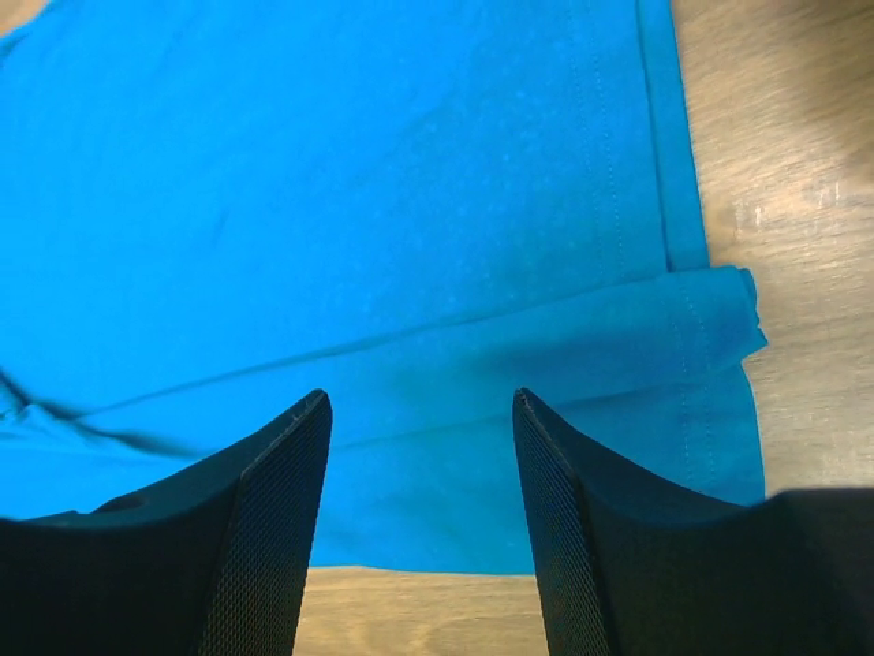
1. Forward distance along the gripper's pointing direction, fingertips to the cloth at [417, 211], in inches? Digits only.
3.3
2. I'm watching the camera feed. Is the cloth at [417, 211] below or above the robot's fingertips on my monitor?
above
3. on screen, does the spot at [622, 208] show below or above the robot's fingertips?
above
